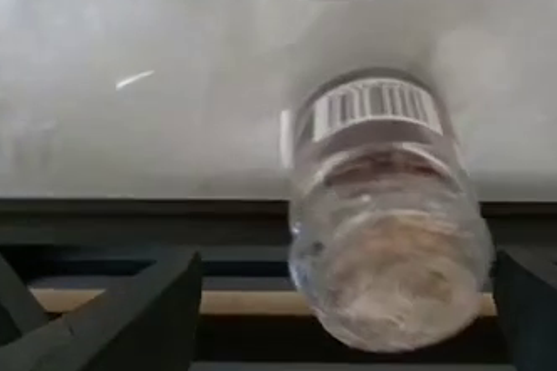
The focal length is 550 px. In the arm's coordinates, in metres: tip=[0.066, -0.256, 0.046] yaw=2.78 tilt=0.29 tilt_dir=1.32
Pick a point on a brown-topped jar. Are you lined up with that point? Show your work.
Brown-topped jar: pixel (390, 261)
Where the gripper would land: (350, 271)
Offset right in the image ≈ 0.006 m
Offset up in the image ≈ 0.009 m
Image right, in the arm's axes = (cos(yaw), sin(yaw)) = (cos(2.78), sin(2.78)) = (-0.935, 0.354)
Image up, in the arm's axes = (-sin(yaw), cos(yaw)) = (-0.354, -0.935)
Move = offset right × image right + offset up × image up = 0.006 × (-0.935, 0.354) + 0.009 × (-0.354, -0.935) = (-0.009, -0.006) m
New position = tip + move = (0.066, -0.256) + (-0.009, -0.006) = (0.057, -0.262) m
Length of the move = √((-0.009)² + (-0.006)²) = 0.011 m
Lined up (within 0.02 m)? 0.011 < 0.02, so yes
